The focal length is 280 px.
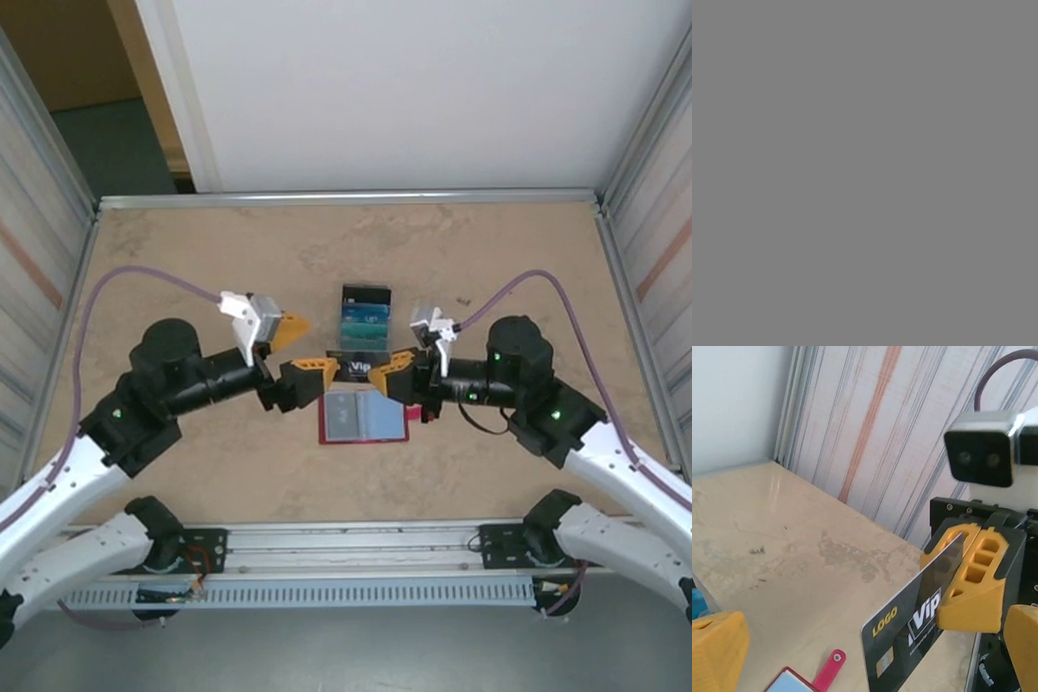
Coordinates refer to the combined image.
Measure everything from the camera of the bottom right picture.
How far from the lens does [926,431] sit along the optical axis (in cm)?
70.5

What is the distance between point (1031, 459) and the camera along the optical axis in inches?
6.38

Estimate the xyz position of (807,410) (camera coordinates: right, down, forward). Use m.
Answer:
(-0.172, -0.326, 0.843)

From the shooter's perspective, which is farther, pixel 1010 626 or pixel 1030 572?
pixel 1030 572

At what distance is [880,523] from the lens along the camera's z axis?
2.797 feet

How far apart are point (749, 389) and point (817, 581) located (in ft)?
1.896

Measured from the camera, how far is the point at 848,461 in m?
0.837

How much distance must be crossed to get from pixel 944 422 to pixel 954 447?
1.814 ft

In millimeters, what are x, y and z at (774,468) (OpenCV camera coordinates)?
(-271, -152, 845)

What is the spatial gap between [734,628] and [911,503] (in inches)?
28.42

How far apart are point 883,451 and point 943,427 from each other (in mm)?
173

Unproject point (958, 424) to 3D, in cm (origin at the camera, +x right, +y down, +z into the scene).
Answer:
(5.8, -5.8, 17.2)

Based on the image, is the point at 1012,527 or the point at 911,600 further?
the point at 1012,527

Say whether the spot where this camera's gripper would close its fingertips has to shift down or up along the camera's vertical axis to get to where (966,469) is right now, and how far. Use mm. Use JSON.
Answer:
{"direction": "up", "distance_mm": 66}

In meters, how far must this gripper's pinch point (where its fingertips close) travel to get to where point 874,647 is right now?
0.022

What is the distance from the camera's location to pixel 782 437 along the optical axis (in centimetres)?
90.2

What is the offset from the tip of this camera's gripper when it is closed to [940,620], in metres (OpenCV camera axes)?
(0.037, 0.020, 0.053)

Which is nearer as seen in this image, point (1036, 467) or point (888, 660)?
point (888, 660)

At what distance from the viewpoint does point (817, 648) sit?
0.422 m

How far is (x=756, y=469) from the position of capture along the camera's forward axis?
800 mm

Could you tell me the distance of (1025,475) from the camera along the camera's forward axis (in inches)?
6.86

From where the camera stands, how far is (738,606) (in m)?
0.436

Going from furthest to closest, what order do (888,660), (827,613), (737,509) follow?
1. (737,509)
2. (827,613)
3. (888,660)

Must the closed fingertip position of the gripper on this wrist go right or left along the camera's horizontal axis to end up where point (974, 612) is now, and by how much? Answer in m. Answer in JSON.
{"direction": "right", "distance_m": 0.055}

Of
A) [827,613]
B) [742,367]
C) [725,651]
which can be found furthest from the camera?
[742,367]

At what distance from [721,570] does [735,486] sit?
0.285 metres

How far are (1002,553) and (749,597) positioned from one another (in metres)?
0.412
